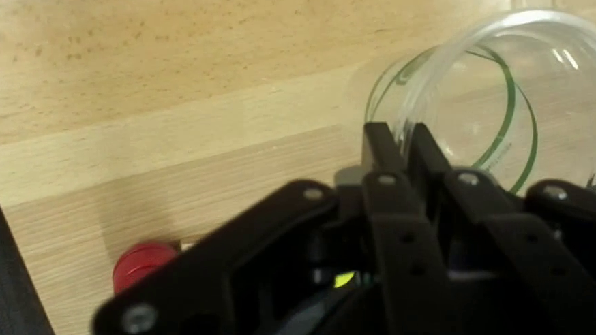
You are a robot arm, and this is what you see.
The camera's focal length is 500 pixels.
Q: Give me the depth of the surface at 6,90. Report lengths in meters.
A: 0.318 m
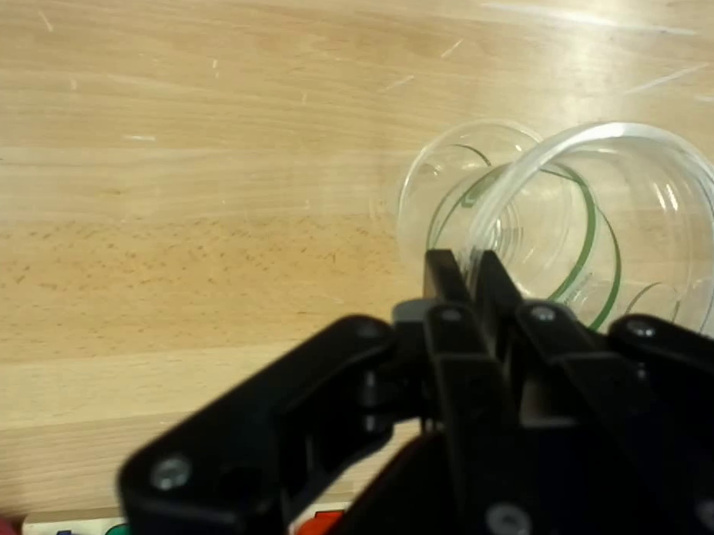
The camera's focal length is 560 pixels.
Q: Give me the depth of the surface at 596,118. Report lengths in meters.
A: 0.410 m
